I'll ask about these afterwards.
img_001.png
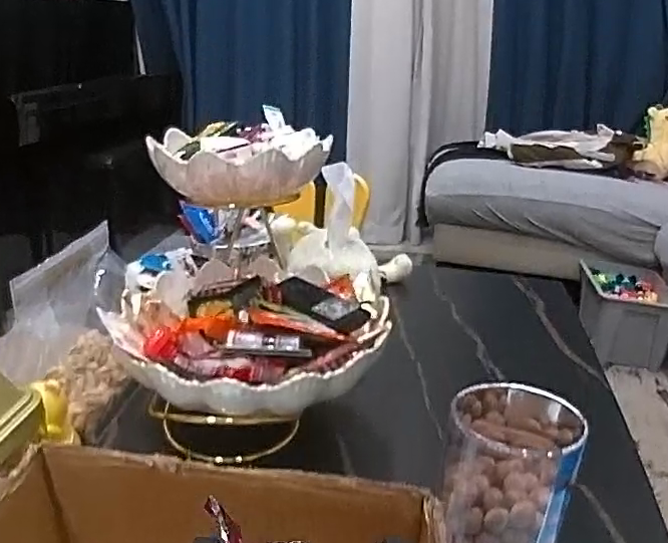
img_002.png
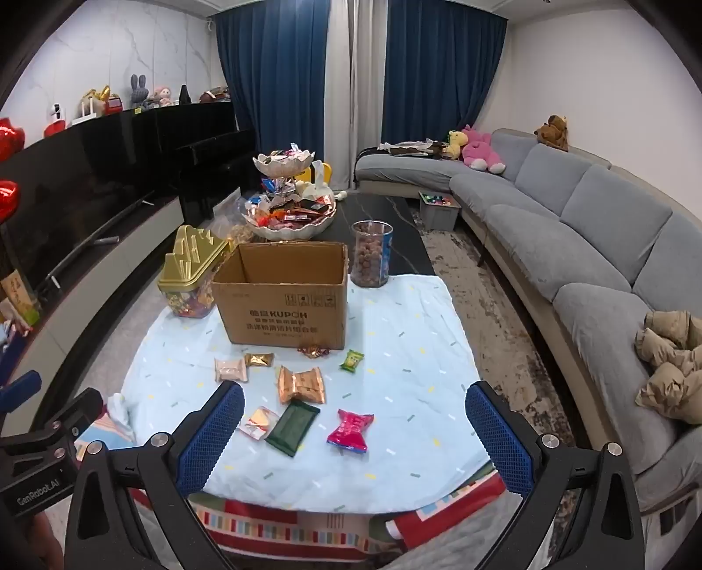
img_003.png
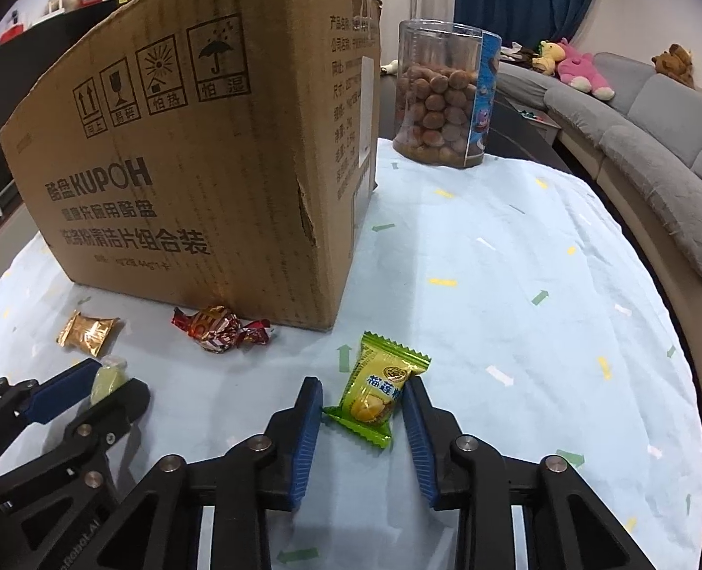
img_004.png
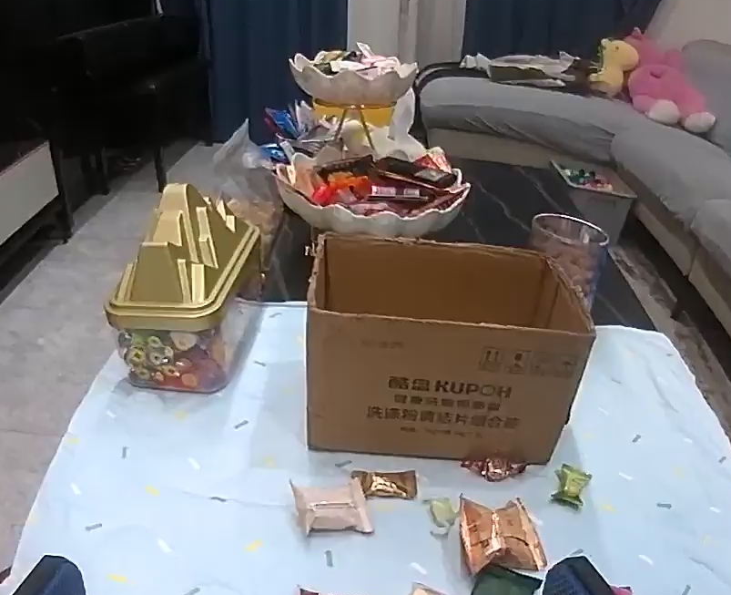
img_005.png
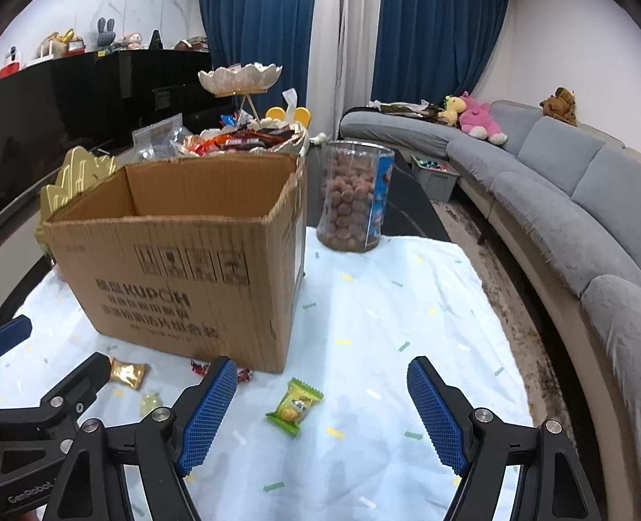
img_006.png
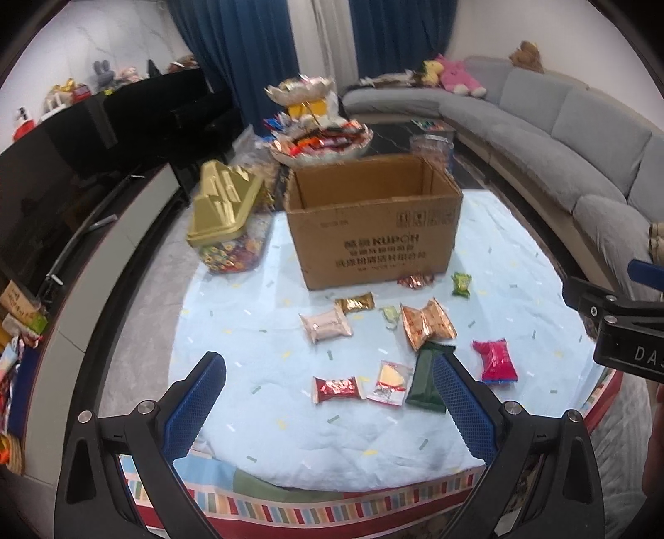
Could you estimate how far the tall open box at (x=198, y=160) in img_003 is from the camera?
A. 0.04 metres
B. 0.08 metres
B
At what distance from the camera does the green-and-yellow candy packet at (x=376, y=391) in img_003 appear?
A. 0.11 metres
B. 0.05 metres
A
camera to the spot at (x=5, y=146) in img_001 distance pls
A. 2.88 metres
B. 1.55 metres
B
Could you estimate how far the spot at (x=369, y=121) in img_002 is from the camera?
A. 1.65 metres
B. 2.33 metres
B
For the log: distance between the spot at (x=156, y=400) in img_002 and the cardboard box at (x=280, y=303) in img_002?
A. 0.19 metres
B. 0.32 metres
B
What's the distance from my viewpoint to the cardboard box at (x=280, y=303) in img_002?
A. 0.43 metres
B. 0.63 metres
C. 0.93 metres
A
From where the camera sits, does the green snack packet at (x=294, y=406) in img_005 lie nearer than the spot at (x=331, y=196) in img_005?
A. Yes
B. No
A
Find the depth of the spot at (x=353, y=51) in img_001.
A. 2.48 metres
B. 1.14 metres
A
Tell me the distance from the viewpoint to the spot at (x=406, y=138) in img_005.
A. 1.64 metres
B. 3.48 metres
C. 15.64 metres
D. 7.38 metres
A
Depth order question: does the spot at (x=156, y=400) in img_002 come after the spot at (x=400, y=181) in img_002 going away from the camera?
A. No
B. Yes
A
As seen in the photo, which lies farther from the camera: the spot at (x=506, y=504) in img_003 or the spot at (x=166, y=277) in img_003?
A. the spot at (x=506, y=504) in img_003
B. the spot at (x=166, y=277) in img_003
B
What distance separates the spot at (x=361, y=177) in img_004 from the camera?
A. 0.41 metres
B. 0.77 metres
B
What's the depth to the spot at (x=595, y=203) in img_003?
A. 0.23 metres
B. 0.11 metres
A
